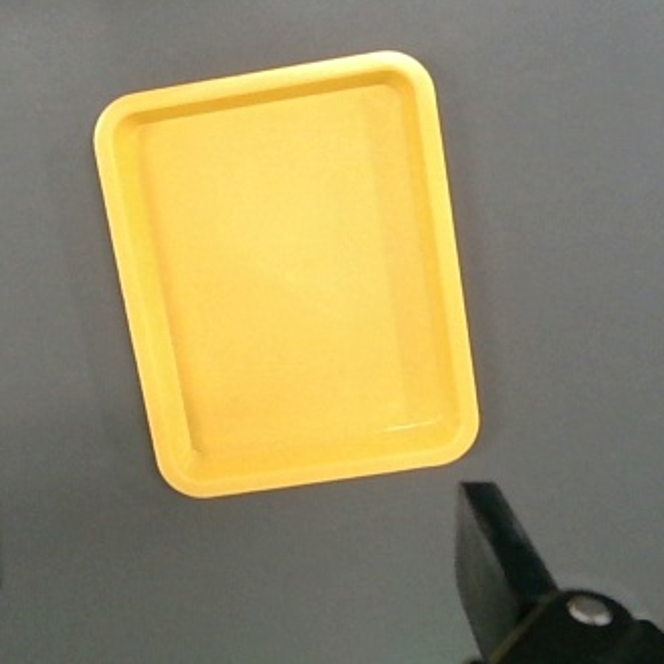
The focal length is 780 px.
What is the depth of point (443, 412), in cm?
65.5
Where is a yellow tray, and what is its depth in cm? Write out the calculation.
Pixel: (279, 202)
Opposite edges: (257, 73), (321, 478)
Span in pixels = sqrt((321 - 257)^2 + (478 - 73)^2) = 410 px
True span ≈ 33.4 cm
Depth = focal length * true span / span in pixels = 780 * 33.4 / 410 = 63.5 cm
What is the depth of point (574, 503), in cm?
66.6
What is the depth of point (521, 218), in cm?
63.4
